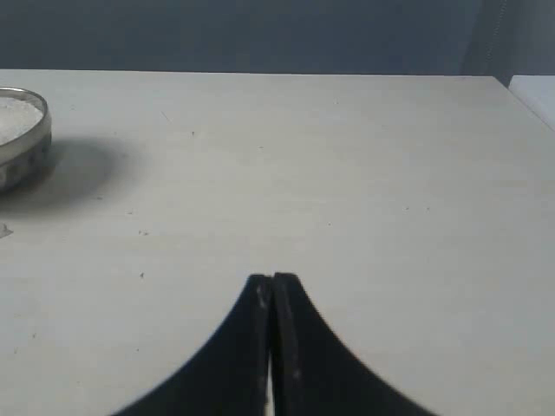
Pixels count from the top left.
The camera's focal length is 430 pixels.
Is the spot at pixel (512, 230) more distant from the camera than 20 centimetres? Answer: yes
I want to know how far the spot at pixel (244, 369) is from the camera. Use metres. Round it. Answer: about 0.07 metres
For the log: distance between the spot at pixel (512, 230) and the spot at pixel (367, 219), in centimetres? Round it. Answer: about 13 centimetres
